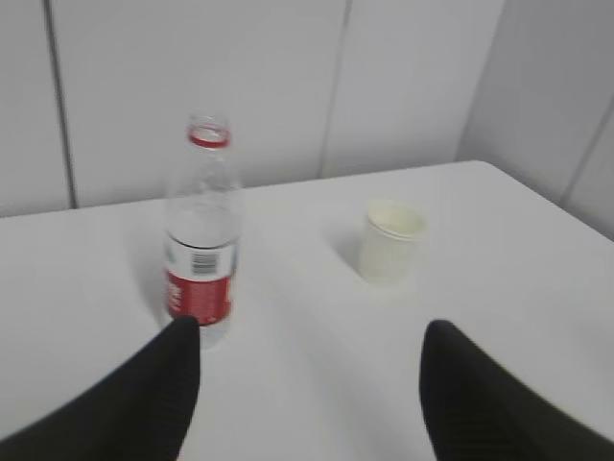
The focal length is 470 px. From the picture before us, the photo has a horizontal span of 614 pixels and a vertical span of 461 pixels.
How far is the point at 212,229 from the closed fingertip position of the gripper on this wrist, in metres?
0.269

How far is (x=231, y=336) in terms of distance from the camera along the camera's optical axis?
464 millimetres

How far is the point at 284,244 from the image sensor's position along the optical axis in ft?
2.011

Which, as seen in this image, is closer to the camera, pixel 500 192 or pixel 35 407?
pixel 35 407

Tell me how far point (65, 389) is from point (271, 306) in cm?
20.3

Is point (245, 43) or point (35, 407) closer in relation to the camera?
point (35, 407)

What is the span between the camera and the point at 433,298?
0.572 meters

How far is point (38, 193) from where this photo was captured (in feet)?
1.942

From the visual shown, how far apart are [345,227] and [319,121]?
19.8 centimetres

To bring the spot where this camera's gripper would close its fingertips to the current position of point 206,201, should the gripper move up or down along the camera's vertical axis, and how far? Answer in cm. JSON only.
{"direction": "up", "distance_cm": 4.2}

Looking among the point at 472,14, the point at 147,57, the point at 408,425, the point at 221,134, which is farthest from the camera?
the point at 472,14

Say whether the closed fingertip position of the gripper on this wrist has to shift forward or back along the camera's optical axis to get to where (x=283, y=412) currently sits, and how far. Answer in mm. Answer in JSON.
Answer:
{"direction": "forward", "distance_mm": 281}

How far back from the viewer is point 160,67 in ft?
1.928

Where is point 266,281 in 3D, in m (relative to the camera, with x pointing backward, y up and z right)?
(-0.542, -0.078, -0.047)

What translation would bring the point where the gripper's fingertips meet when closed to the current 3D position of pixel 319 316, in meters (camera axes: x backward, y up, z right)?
(-0.390, -0.079, 0.012)

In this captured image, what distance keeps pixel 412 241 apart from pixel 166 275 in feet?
0.883

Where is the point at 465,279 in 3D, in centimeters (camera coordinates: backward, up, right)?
(-61.7, -8.4, 20.6)

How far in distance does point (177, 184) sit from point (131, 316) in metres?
0.168

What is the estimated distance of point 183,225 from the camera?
37.6cm

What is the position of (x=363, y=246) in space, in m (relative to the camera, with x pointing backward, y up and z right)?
(-0.569, -0.038, 0.068)

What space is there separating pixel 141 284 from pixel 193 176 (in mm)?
195

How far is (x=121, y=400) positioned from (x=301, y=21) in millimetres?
652

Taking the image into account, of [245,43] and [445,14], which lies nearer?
[245,43]

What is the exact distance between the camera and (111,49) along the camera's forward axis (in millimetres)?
547

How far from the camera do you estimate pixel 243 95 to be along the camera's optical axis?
0.671 meters

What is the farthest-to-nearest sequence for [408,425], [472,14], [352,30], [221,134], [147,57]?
[472,14], [352,30], [147,57], [408,425], [221,134]

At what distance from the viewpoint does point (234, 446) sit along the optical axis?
369mm
